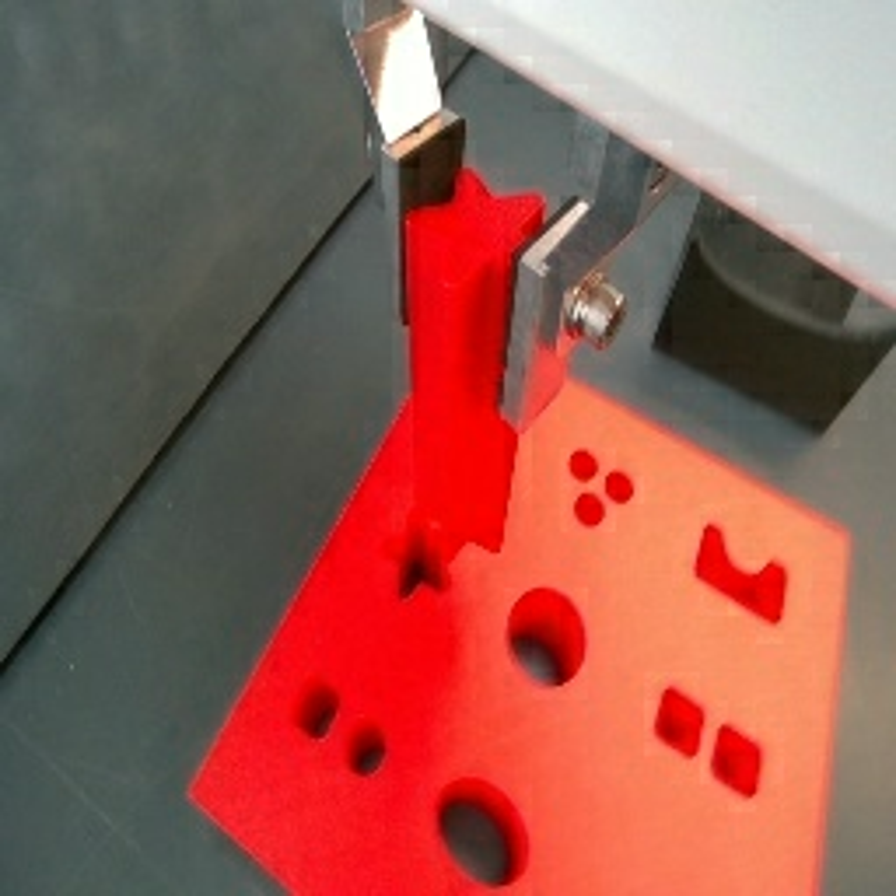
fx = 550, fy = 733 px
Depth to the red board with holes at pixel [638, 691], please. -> 236 mm
